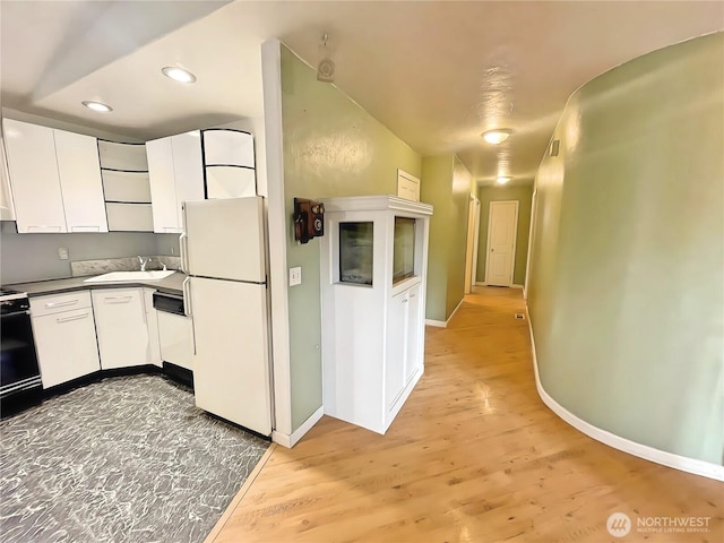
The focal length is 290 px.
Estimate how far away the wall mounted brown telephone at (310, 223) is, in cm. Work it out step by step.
Opposite edges: (305, 198), (305, 243)
True span parallel to the image plane ≈ 28.2 cm
Span in pixels = 243 - 198 = 45 px
Distance from the camera = focal length × true span / span in pixels = 290 × 28.2 / 45 = 181.7 cm
